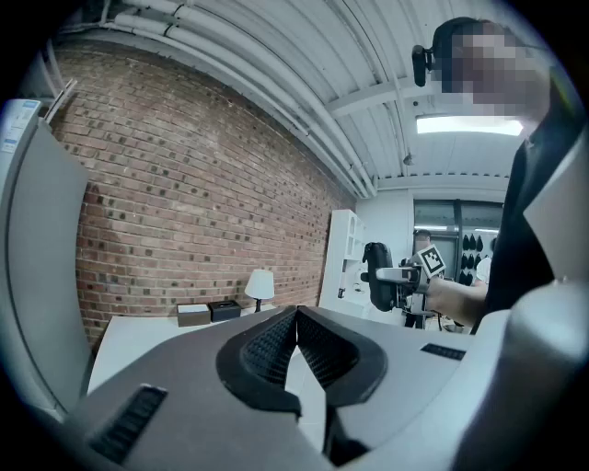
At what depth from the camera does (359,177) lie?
2.13 m

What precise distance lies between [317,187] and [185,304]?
1848 millimetres

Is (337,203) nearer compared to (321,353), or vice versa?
(321,353)

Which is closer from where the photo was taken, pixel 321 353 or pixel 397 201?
pixel 321 353

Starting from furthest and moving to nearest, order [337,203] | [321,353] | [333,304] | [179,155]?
[337,203], [333,304], [179,155], [321,353]

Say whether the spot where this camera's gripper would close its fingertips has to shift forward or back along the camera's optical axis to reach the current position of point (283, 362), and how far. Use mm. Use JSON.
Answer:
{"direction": "back", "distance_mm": 27}

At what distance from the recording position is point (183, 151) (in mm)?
675

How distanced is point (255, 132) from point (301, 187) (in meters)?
0.74

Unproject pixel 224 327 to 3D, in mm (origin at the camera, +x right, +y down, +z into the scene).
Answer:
(-44, 58, 73)

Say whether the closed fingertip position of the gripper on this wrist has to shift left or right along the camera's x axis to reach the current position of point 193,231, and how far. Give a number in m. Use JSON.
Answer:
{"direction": "left", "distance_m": 0.653}

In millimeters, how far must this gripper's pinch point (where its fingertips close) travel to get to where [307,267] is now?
1612

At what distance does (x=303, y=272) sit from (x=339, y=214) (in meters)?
0.94

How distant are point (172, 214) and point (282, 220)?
919mm

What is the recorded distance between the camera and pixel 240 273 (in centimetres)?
104.2

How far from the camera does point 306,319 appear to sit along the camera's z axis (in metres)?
0.09

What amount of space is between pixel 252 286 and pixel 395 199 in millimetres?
2969

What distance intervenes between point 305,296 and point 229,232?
48.44 inches

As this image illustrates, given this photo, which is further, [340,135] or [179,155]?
[340,135]

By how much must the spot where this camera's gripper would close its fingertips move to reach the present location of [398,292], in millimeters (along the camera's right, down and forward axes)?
(248, 85, 171)

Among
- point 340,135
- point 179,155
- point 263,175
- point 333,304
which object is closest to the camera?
point 179,155

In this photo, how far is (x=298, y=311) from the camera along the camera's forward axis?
0.10 meters

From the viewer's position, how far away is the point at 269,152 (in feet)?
3.86

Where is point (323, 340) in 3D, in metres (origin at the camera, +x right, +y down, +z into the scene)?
(0.018, 0.065, 0.074)

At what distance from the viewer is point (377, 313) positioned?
212.3 centimetres

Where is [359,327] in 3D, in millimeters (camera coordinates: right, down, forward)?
(39, 55, 70)

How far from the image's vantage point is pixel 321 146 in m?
1.54

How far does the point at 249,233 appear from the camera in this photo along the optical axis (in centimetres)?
109.3
